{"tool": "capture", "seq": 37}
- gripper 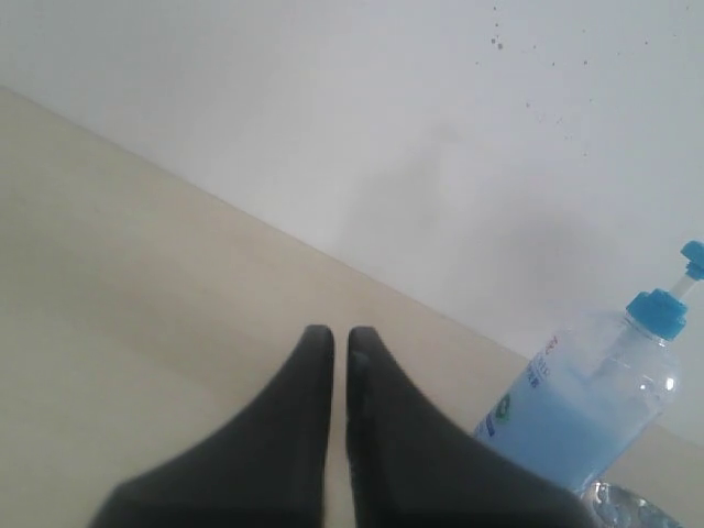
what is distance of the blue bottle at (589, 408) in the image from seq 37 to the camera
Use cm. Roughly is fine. about 36 centimetres
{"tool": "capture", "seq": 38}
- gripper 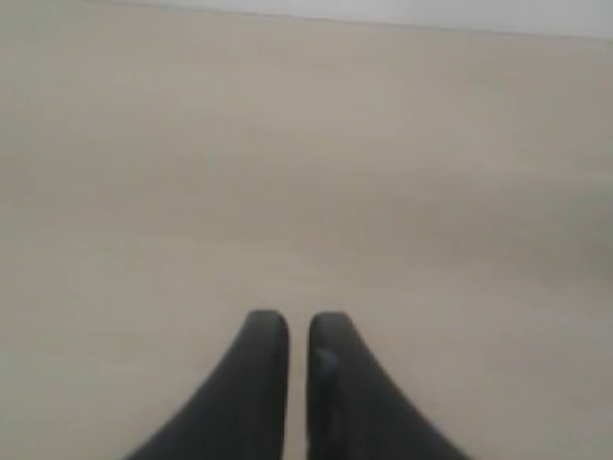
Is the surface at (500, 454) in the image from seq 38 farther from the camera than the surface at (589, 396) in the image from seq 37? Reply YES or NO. NO
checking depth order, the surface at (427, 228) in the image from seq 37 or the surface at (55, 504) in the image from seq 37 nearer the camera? the surface at (55, 504) in the image from seq 37
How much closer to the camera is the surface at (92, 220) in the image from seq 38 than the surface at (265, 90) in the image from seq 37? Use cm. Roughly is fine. 17 centimetres
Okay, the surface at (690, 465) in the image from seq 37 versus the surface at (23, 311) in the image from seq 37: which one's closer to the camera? the surface at (23, 311) in the image from seq 37
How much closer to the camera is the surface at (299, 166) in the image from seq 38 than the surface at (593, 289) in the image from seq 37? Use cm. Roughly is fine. 16 centimetres
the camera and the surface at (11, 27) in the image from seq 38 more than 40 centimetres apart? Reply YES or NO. YES
